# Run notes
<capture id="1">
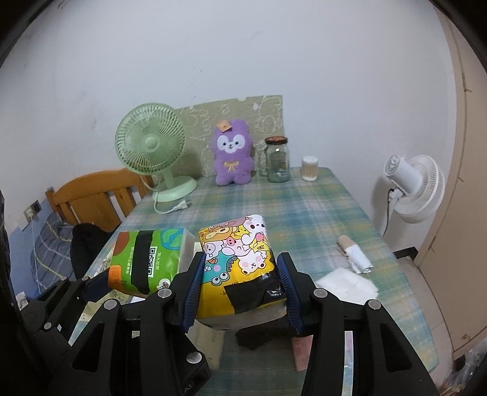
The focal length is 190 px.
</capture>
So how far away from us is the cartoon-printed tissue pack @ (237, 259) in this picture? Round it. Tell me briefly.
It's about 11 cm away.
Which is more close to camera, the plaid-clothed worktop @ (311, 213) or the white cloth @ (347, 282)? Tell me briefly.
The white cloth is closer.
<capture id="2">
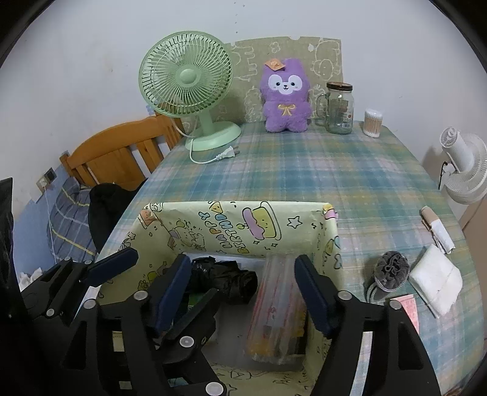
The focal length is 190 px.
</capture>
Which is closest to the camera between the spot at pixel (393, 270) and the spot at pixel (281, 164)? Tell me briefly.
I'd say the spot at pixel (393, 270).
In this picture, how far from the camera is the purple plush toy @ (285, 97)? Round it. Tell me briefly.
Around 41 cm.
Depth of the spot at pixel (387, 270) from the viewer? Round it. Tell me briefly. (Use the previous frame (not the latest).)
It's roughly 25 cm from the lens.
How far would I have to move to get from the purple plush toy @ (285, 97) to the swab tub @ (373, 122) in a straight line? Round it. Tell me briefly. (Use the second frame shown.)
About 25 cm, straight-line.
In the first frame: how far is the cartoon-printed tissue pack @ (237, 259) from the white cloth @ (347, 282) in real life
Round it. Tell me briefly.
approx 21 cm
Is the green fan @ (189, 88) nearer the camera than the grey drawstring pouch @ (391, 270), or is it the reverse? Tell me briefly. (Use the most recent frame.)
I'd say the grey drawstring pouch.
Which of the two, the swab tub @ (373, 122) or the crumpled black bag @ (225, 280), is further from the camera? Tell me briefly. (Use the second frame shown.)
The swab tub is farther.
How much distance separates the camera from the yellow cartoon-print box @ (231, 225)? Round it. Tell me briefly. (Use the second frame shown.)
The yellow cartoon-print box @ (231, 225) sits about 18 cm away.
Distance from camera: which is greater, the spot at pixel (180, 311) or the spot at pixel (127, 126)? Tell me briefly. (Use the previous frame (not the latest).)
Looks like the spot at pixel (127, 126).
